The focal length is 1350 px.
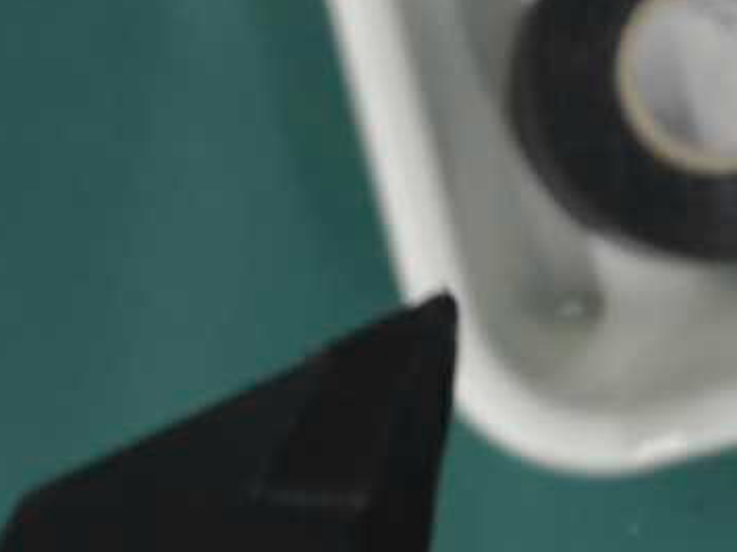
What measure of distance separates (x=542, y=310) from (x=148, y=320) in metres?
0.075

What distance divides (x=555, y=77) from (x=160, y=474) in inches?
6.44

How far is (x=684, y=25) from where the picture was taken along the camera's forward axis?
0.255 meters

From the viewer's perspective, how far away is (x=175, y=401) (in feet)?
0.846

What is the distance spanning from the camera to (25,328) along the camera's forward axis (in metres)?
0.257

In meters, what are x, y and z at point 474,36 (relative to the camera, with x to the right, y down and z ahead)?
(0.021, -0.047, 0.262)

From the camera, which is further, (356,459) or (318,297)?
(318,297)

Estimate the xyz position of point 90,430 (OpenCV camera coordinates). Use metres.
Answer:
(-0.052, 0.029, 0.257)

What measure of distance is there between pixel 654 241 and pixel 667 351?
0.021m

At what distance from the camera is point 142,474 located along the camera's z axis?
9.6cm

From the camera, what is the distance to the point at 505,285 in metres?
0.250

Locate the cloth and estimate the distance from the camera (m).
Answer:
(104, 175), 0.260 m

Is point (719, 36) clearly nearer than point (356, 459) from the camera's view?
No

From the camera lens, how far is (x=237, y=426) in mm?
105

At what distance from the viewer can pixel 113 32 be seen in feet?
0.856

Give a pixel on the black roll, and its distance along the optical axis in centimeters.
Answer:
[704, 71], 25.7 centimeters

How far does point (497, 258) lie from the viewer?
0.250m

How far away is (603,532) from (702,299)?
0.163 feet

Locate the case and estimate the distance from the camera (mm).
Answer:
(395,71), 219 mm
